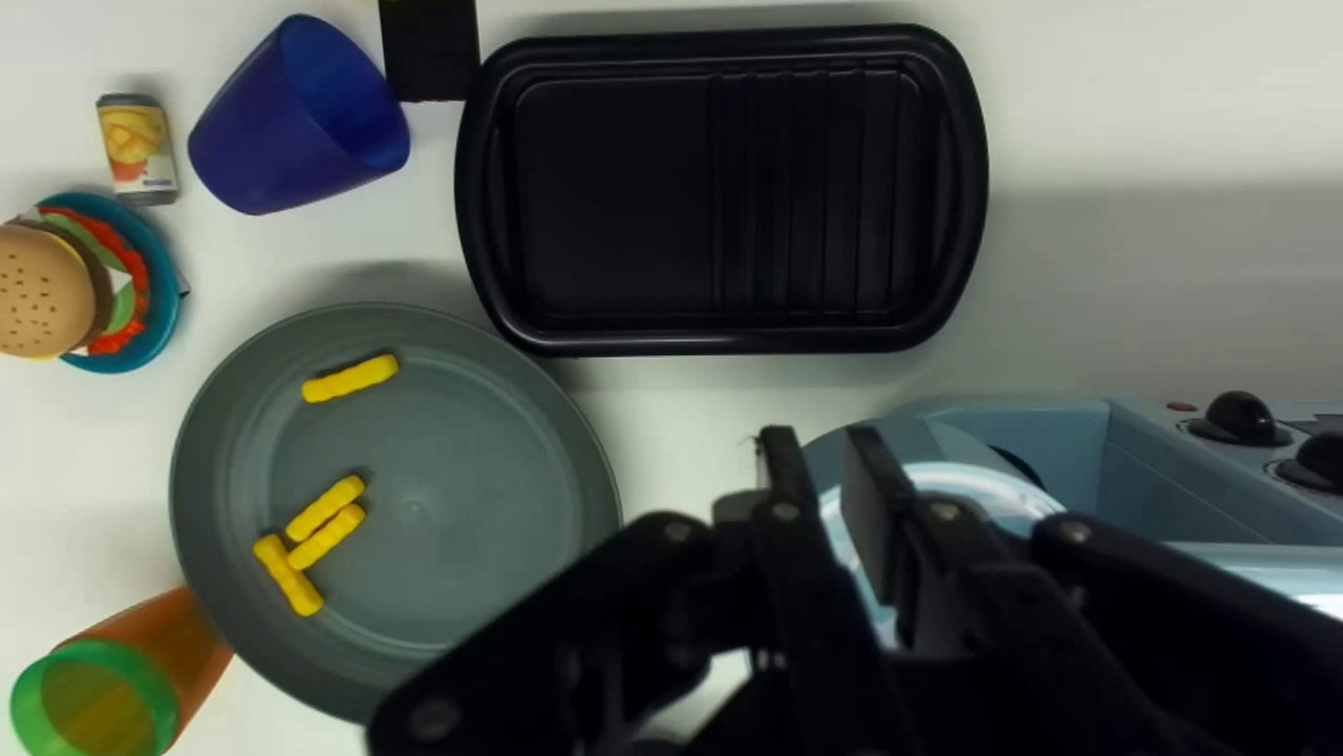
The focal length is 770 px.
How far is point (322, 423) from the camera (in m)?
0.442
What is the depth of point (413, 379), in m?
0.432
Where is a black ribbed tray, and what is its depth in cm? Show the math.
Location: (618, 189)
Endpoints: (454, 193), (987, 187)
Size in the image = √((987 - 454)² + (193 - 187)²) = 533 px
True size ≈ 26.1 cm
Depth = focal length × true size / size in the image = 770 × 26.1 / 533 = 37.7 cm
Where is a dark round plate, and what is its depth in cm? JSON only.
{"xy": [492, 473], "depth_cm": 44.5}
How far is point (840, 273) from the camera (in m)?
0.398
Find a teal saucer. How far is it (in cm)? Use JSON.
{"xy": [158, 277], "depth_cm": 41.5}
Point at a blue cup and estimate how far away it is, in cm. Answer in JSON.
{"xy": [282, 127], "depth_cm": 33.8}
